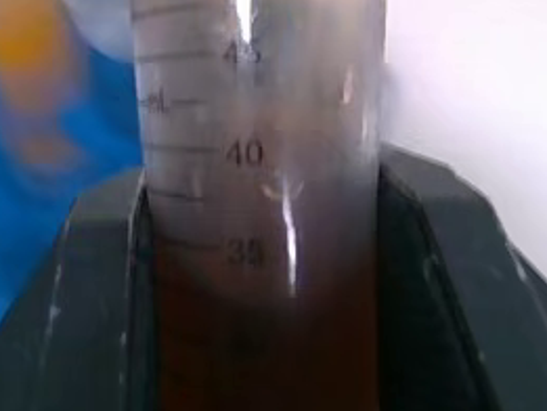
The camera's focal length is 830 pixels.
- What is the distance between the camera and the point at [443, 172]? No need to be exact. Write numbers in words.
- Nine centimetres.
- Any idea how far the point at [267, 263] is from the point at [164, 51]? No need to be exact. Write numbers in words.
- Two centimetres.
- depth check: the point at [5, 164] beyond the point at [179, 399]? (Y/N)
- Y.
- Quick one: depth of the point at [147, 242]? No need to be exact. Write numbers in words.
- Eight centimetres.
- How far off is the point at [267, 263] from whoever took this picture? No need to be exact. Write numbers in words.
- Eight centimetres.
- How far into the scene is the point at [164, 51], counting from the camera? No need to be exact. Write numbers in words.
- Eight centimetres.
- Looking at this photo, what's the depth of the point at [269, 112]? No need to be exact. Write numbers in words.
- Eight centimetres.
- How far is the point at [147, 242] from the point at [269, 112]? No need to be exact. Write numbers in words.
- Two centimetres.
